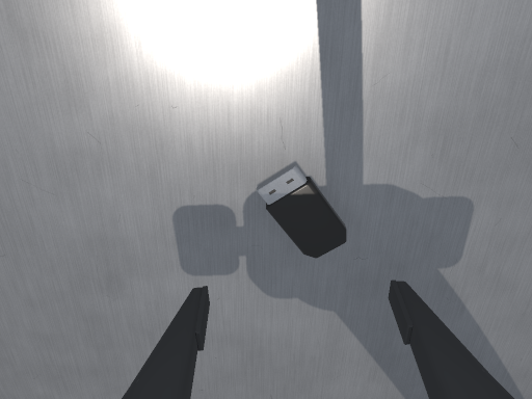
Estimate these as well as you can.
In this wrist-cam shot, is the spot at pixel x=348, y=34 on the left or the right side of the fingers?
Right.

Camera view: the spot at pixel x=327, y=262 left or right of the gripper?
Right.

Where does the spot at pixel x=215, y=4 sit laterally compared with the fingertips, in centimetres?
Left: 3.2 centimetres.

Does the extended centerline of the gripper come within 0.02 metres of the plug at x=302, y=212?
Yes.

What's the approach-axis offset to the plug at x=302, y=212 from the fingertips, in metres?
0.044 metres.

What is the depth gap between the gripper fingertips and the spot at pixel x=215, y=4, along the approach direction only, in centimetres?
5.4 centimetres.

